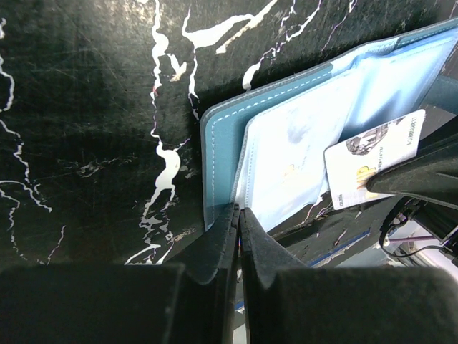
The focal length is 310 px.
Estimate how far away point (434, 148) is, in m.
0.181
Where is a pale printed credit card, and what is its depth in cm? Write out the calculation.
Position in the image: (386, 145)
Edges: (329, 182), (417, 147)
Size in the image = sqrt((417 - 329)**2 + (182 - 147)**2) = 95 px
Actual size ~ 5.5 cm
Depth = focal length * actual size / size in the image = 310 * 5.5 / 95 = 17.9 cm
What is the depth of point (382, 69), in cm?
13.8
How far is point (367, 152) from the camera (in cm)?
17.2
